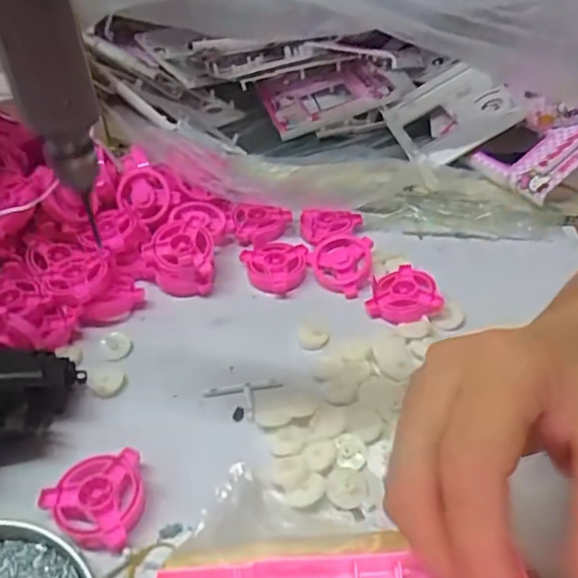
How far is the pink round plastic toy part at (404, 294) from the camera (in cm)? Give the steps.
Endpoints: (364, 303), (444, 303)
Physical size ≈ 6.1 cm
Size in the image = 444 - 364 = 80 px
Focal length ≈ 570 px
Depth = focal length · physical size / size in the image = 570 · 6.1 / 80 = 43.5 cm
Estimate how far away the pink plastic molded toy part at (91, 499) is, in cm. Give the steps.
Endpoints: (37, 501), (145, 501)
Physical size ≈ 5.9 cm
Size in the image = 145 - 37 = 108 px
Depth = focal length · physical size / size in the image = 570 · 5.9 / 108 = 31.1 cm
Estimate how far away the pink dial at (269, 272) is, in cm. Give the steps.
Endpoints: (240, 260), (308, 260)
Physical size ≈ 5.5 cm
Size in the image = 308 - 240 = 68 px
Depth = focal length · physical size / size in the image = 570 · 5.5 / 68 = 46.1 cm
